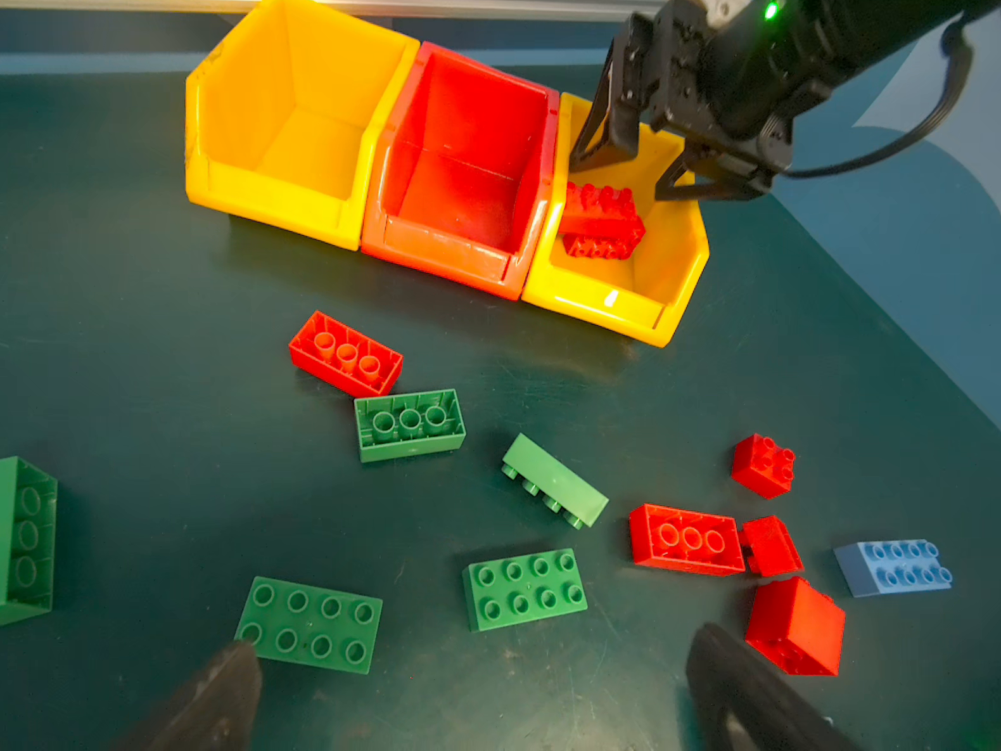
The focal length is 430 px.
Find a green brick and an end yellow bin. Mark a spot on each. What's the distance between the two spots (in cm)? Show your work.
Green brick: pixel (306, 625), depth ≈ 20.2 cm
End yellow bin: pixel (294, 89), depth ≈ 37.1 cm
Gap in the image plane ≈ 36.2 cm
Depth gap = 37.1 − 20.2 = 16.9 cm
Straight-line distance = √(gap in the image plane² + depth gap²) = √(36.2² + 16.9²) = 40.0 cm
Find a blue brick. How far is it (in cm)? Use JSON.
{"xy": [886, 567], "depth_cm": 29.7}
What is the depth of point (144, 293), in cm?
28.0
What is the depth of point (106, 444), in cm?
23.5
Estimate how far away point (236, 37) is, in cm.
28.5
